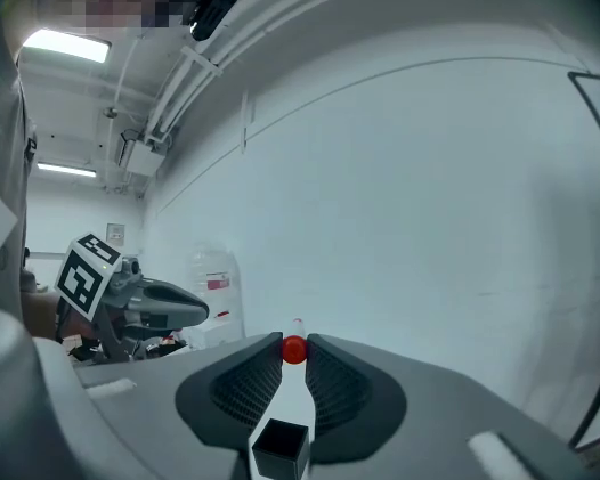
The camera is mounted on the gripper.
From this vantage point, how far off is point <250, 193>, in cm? 110 centimeters
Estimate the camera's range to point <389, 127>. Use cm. 63 centimeters
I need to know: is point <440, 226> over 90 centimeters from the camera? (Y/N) N
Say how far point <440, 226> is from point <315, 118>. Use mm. 824 millimeters
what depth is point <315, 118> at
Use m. 0.86 meters
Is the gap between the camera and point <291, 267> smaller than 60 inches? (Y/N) Y
